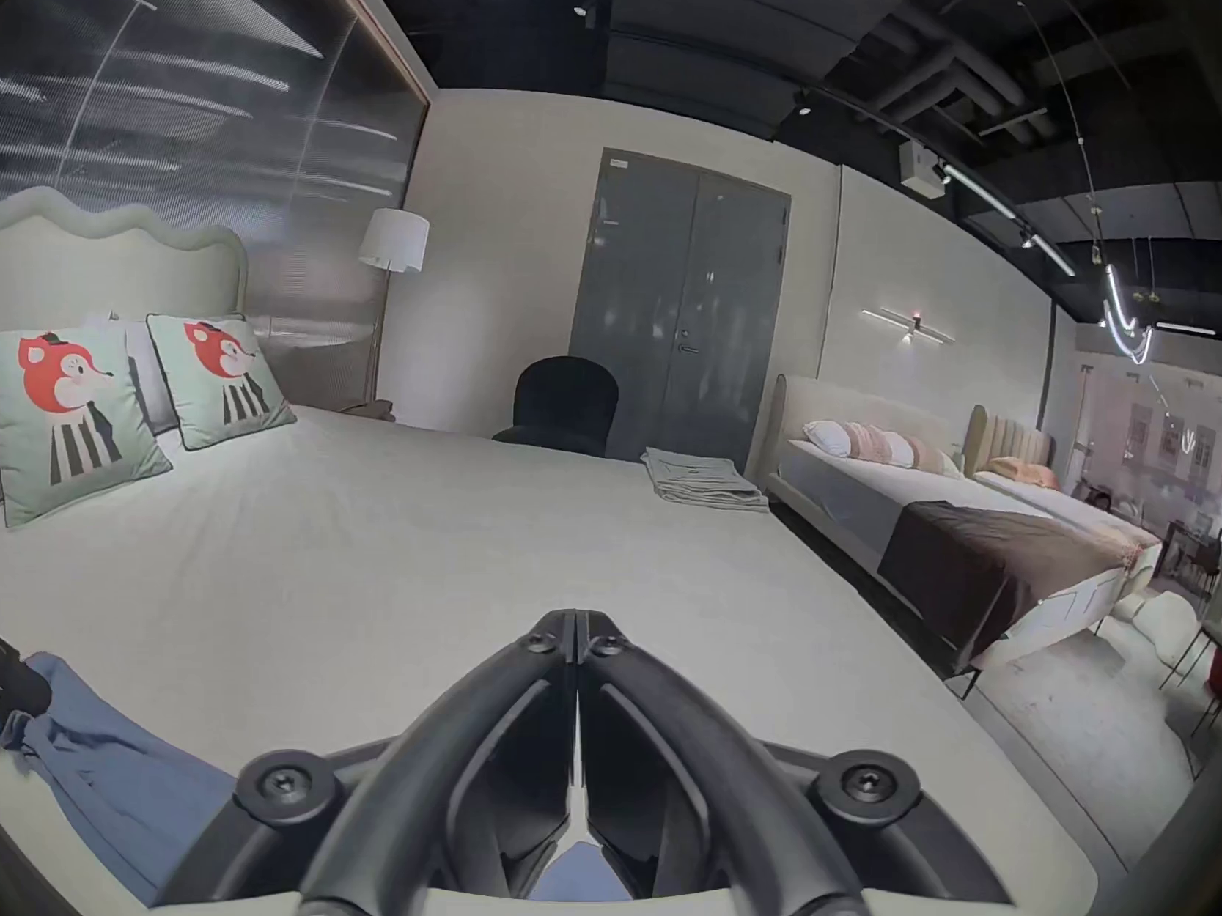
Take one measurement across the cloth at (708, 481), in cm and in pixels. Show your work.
Real size ~ 30.5 cm
Edge pixels: (648, 472), (758, 489)
Size in pixels = sqrt((758 - 648)**2 + (489 - 472)**2) = 111 px
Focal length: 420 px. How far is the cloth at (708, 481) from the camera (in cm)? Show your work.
Depth = focal length * real size / size in pixels = 420 * 30.5 / 111 = 115.4 cm
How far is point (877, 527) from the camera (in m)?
1.56
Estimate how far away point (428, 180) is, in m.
2.48
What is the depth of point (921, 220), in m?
2.55
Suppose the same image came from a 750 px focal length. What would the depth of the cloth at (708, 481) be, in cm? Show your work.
Depth = focal length * real size / size in pixels = 750 * 30.5 / 111 = 206.1 cm
